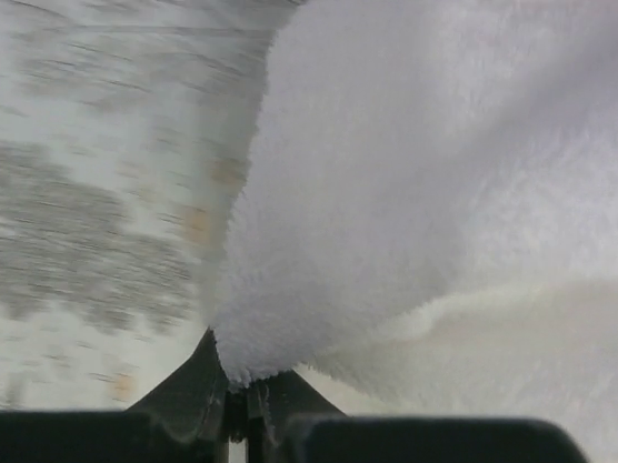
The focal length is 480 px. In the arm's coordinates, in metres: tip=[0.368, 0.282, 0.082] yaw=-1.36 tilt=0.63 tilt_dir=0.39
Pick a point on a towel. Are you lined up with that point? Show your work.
Towel: pixel (467, 243)
Going straight down, the gripper lands at: (262, 265)
Gap right in the image ≈ 0.075 m
Gap up in the image ≈ 0.022 m
Image right, in the arm's axes = (cos(yaw), sin(yaw)) = (cos(-1.36), sin(-1.36)) = (0.209, -0.978)
Image up, in the arm's axes = (-sin(yaw), cos(yaw)) = (0.978, 0.209)
Move = gap right · image right + gap up · image up = 0.075 · (0.209, -0.978) + 0.022 · (0.978, 0.209) = (0.037, -0.069) m
New position = tip + move = (0.368, 0.282) + (0.037, -0.069) = (0.405, 0.213) m
Length of the move = √(0.037² + (-0.069)²) = 0.078 m
Lined up (within 0.02 m)? 0.078 ≥ 0.02, so no
